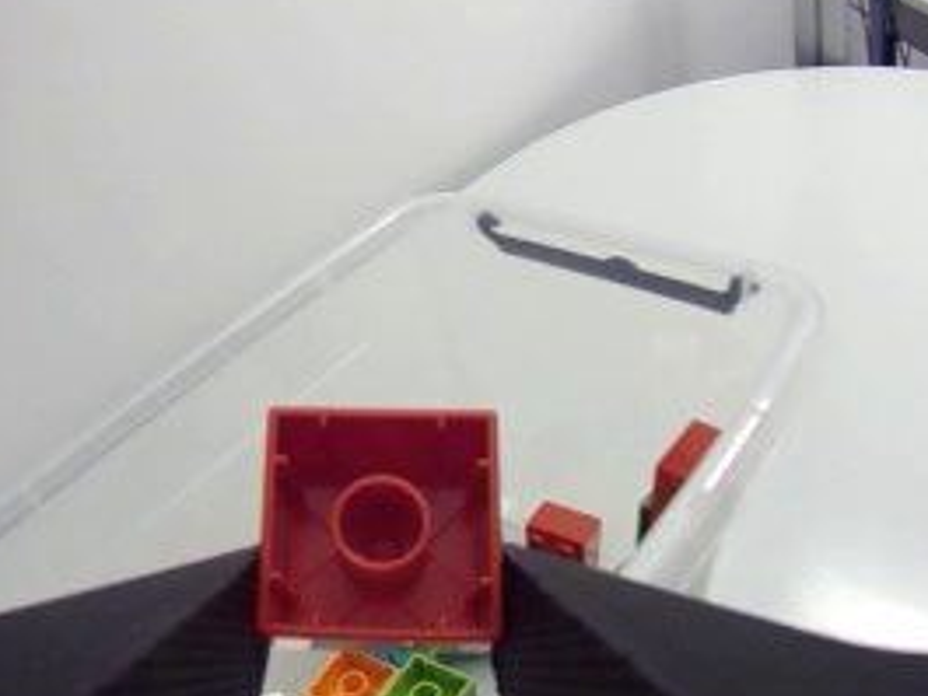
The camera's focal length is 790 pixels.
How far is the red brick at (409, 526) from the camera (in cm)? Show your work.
True span ~ 3.1 cm
Edge pixels: (260, 526), (495, 526)
Apparent span = 495 - 260 = 235 px
Distance = focal length * true span / apparent span = 790 * 3.1 / 235 = 10.4 cm
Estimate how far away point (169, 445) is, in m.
0.281
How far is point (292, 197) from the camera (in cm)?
62.8
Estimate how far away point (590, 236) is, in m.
0.299
